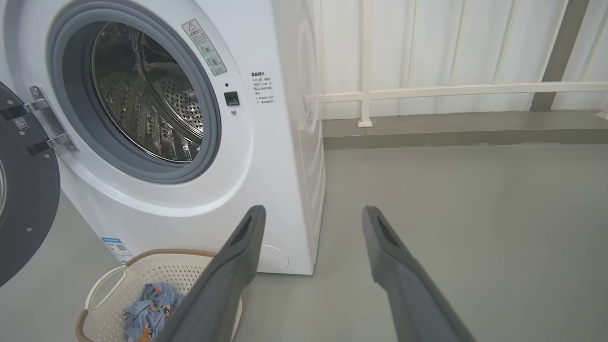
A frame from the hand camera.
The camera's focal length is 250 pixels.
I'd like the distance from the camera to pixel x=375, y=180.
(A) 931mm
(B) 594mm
A
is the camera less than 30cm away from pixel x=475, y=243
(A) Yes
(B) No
B
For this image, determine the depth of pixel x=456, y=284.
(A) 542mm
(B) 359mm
A
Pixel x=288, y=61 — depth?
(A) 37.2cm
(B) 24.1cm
A
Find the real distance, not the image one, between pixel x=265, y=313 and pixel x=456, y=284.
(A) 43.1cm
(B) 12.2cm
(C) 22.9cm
A
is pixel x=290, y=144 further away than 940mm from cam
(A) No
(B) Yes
A
